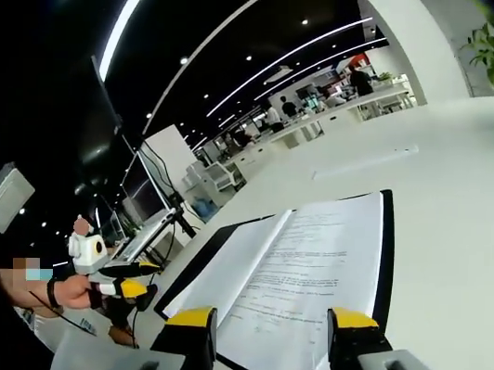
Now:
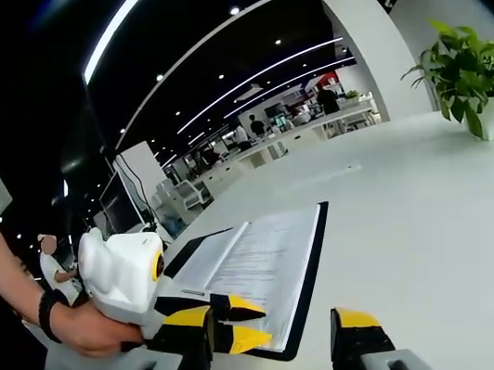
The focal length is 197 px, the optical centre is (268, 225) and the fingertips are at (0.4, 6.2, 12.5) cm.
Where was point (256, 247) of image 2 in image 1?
[305, 243]
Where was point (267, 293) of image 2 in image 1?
[329, 299]
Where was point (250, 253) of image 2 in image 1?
[297, 250]
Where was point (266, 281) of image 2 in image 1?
[325, 284]
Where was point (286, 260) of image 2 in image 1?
[349, 260]
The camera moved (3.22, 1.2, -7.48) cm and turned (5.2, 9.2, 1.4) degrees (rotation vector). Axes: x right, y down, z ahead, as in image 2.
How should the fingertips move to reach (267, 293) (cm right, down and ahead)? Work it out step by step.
Same point in image 1: (329, 299)
Lens distortion: too large to triangulate
Estimated depth ≈ 25.1 cm
Right of the camera ≈ -0.1 cm
Down from the camera ≈ 9.0 cm
Offset = (right, down, depth) - fingertips = (-0.1, 9.0, 25.1) - (0.4, 6.2, 12.5) = (-0.5, 2.8, 12.6) cm
If I closed now, would that point be between the fingertips? no
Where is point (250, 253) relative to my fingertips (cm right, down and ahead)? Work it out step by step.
Same point in image 1: (297, 250)
Lens distortion: too large to triangulate
Estimated depth ≈ 35.6 cm
Right of the camera ≈ -3.4 cm
Down from the camera ≈ 5.1 cm
Offset = (right, down, depth) - fingertips = (-3.4, 5.1, 35.6) - (0.4, 6.2, 12.5) = (-3.8, -1.1, 23.1) cm
If I closed now, would that point be between the fingertips? no
